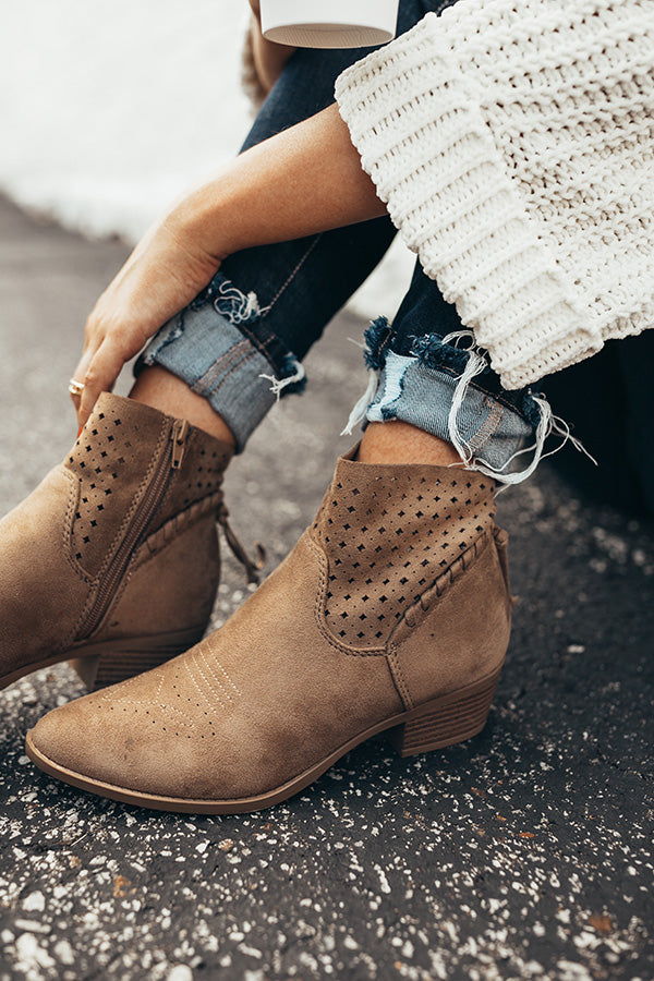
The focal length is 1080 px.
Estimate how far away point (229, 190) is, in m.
0.602
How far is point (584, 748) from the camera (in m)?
0.668
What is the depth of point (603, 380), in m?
0.756
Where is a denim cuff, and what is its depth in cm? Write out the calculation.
Pixel: (435, 404)
Edges: (380, 378), (524, 444)
Size in pixels = √((524 - 380)² + (444 - 378)²) = 158 px
Actual size ≈ 8.7 cm
Depth = focal length × actual size / size in pixels = 1080 × 8.7 / 158 = 59.5 cm
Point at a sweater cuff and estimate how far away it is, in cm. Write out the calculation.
Pixel: (460, 203)
Edges: (382, 49), (552, 370)
Size in pixels = √((552 - 382)² + (370 - 49)²) = 363 px
Actual size ≈ 18.8 cm
Depth = focal length × actual size / size in pixels = 1080 × 18.8 / 363 = 55.9 cm
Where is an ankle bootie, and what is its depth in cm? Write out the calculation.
Pixel: (315, 655)
Edges: (86, 789), (505, 537)
Size in pixels = √((505 - 86)² + (789 - 537)²) = 489 px
Actual size ≈ 27.2 cm
Depth = focal length × actual size / size in pixels = 1080 × 27.2 / 489 = 60.1 cm
